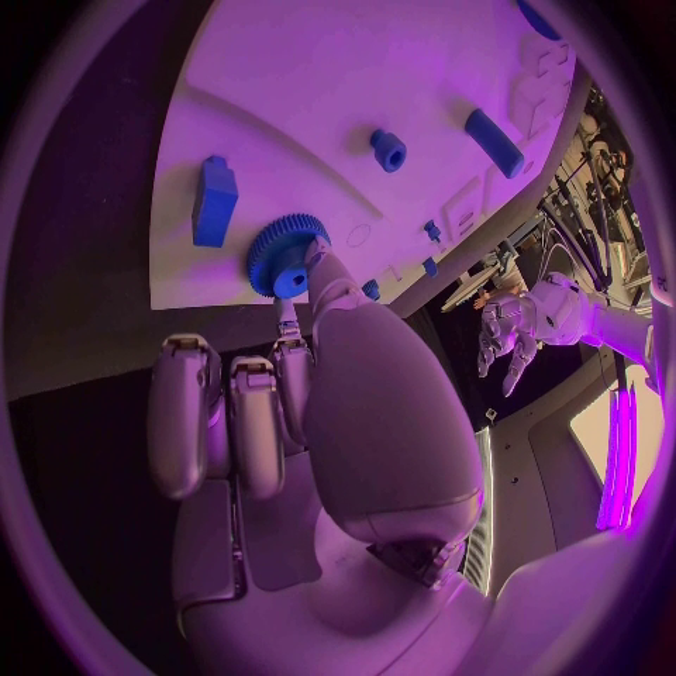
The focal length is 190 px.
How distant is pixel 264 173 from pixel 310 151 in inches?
0.98

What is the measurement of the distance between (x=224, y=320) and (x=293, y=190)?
115mm

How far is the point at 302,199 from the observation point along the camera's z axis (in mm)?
101

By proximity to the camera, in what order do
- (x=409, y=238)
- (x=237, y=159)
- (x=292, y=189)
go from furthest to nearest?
(x=409, y=238)
(x=292, y=189)
(x=237, y=159)

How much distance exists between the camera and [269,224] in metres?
0.106

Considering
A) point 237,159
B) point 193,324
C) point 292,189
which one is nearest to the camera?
point 237,159

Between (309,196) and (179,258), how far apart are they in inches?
3.30

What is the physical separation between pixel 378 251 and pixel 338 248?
5.7cm

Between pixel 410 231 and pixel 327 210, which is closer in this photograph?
pixel 327 210

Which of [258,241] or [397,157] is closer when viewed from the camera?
[397,157]

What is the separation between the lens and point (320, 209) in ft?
0.369

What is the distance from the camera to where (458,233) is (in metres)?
0.226

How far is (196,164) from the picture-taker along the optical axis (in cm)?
5.7

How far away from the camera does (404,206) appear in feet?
0.473

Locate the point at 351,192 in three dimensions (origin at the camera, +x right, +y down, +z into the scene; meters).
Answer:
(0.012, -0.078, 0.112)

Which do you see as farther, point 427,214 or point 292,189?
point 427,214

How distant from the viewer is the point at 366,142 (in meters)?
0.082

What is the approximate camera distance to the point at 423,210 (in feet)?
0.522

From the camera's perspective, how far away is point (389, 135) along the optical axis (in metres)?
0.070

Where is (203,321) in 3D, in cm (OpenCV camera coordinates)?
(-11.3, -1.2, 14.4)

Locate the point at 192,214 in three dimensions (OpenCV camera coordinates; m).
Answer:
(-0.069, -0.049, 0.071)

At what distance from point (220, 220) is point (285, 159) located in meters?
0.041
